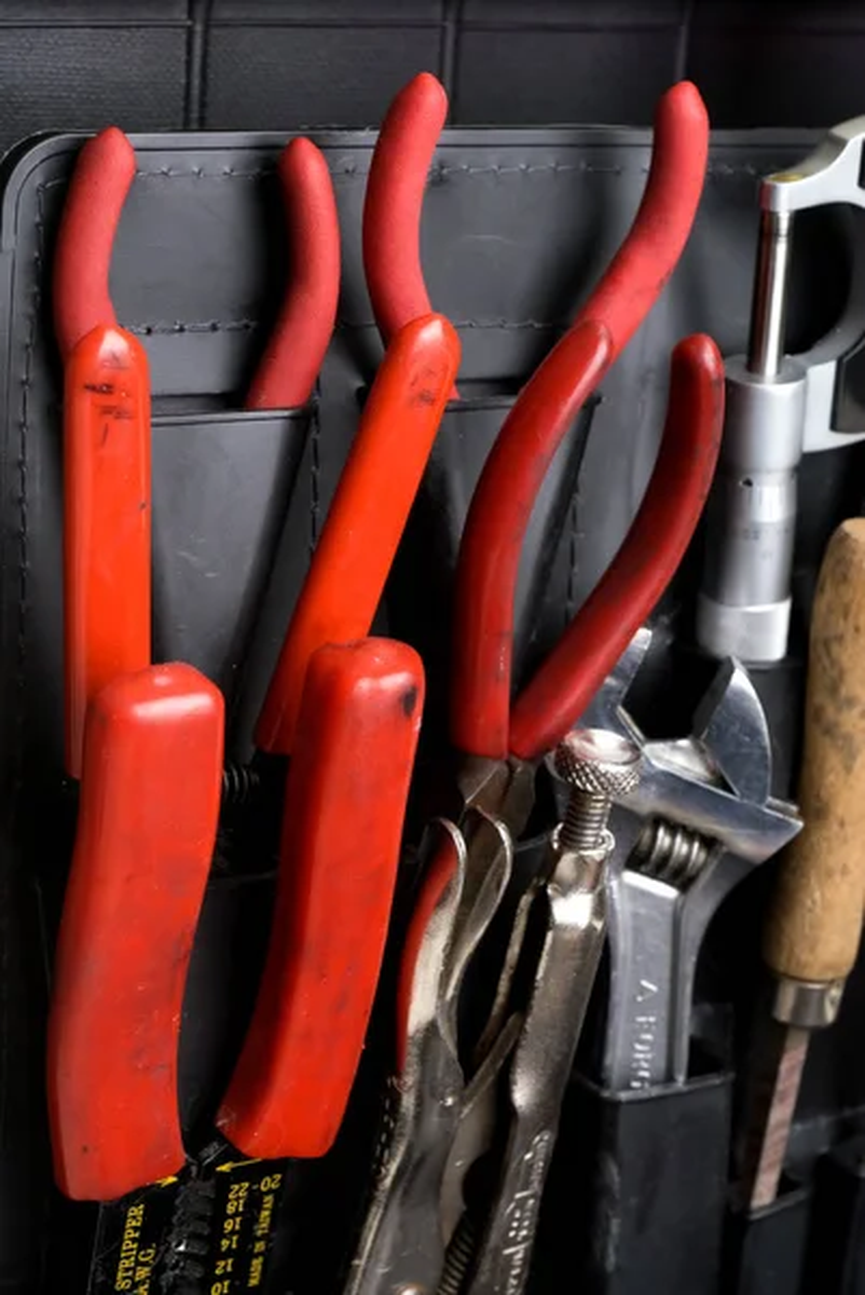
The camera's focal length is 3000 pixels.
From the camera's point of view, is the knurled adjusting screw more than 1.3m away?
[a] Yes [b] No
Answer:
[b]
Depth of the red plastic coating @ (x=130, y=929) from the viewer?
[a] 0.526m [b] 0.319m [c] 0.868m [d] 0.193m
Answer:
[a]
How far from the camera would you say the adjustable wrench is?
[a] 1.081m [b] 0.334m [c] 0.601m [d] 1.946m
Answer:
[c]
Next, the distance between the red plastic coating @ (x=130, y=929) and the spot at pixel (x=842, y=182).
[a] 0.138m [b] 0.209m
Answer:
[b]
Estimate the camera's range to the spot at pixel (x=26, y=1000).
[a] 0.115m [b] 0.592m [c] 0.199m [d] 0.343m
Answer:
[b]
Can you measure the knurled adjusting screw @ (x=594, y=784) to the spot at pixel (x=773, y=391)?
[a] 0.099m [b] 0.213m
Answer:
[a]
